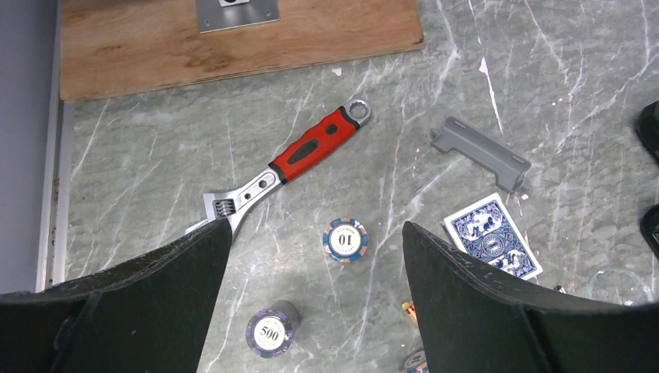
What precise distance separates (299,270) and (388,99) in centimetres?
22.3

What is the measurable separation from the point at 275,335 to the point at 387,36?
1.150 feet

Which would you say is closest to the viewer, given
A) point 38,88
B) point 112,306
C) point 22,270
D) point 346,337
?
point 112,306

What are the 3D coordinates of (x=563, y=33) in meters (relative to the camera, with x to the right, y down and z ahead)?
(0.292, -0.193, 0.413)

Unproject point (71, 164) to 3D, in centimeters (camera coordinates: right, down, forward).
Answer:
(-30.1, -2.9, 38.9)

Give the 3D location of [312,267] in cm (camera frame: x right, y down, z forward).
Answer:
(-1.7, 8.4, 35.8)

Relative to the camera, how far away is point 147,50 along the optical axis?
405mm

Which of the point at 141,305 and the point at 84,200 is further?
the point at 84,200

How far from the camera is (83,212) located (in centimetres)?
37.7

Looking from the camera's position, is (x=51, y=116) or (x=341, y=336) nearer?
(x=341, y=336)

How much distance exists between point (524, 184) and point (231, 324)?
35.3cm

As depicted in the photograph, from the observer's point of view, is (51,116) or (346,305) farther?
(51,116)

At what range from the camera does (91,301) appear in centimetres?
6.4

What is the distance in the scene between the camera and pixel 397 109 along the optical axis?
0.395m

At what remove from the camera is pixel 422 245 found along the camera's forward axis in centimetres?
11.8

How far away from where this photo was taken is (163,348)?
91mm

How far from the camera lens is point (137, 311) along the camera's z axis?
0.257ft

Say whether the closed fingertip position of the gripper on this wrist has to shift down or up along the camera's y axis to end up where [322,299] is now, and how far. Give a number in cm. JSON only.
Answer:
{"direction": "down", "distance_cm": 9.8}

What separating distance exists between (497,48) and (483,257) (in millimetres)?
258

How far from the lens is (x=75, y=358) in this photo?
6.1cm

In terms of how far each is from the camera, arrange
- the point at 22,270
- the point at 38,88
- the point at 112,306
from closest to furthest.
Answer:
the point at 112,306, the point at 22,270, the point at 38,88

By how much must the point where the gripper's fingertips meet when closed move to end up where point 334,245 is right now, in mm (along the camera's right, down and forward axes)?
(11, 32, 147)

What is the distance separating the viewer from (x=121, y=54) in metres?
0.405

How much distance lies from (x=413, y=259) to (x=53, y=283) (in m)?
0.424

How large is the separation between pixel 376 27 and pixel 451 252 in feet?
1.225

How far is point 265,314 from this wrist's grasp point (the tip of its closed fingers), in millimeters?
171

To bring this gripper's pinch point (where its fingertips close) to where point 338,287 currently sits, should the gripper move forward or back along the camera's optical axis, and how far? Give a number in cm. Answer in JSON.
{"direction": "forward", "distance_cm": 20.4}
